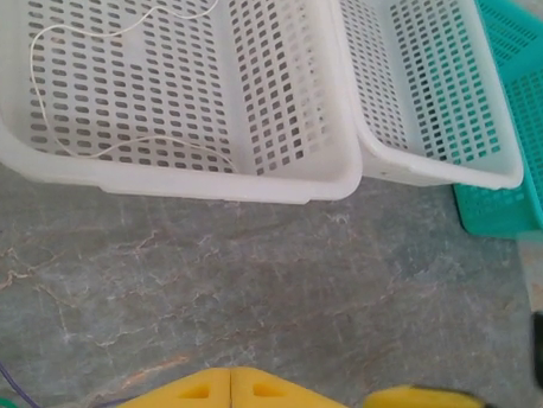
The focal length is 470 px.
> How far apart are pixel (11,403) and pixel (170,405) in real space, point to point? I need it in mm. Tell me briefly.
Measured in 3D, the distance from pixel (11,403) to pixel (170,405) is 246 millimeters.
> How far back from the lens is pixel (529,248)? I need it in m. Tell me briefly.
The distance between the lens and pixel (529,248) is 0.77 meters.
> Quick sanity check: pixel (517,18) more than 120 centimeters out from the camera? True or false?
False.
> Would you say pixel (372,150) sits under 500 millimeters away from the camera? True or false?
True.
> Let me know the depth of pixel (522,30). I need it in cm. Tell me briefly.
The estimated depth of pixel (522,30) from the camera is 74 centimeters.
